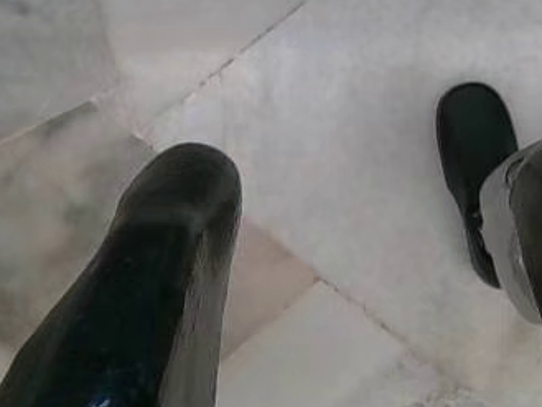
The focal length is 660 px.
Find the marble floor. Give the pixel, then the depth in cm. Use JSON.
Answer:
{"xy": [343, 0], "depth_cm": 58.6}

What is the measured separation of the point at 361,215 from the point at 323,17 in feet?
0.61

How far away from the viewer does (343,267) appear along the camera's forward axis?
0.63m

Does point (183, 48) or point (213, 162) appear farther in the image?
point (183, 48)

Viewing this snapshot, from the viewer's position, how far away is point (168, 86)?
0.63m

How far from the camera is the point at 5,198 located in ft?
2.22

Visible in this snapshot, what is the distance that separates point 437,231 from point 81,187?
0.34m

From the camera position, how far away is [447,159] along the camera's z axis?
0.57 m

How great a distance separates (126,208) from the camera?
0.08 meters

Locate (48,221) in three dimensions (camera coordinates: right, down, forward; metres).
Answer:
(-0.216, 0.017, 0.674)

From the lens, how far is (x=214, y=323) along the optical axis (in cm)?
8.9

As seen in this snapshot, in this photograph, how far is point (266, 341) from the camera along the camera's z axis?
0.65 metres

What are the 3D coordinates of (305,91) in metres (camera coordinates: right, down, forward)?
(0.033, -0.104, 0.608)

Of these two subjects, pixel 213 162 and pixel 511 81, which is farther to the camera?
pixel 511 81

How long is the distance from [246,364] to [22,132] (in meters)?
0.31

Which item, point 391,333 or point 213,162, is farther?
point 391,333

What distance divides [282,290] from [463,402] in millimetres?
201

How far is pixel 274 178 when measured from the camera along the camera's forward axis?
62.7cm
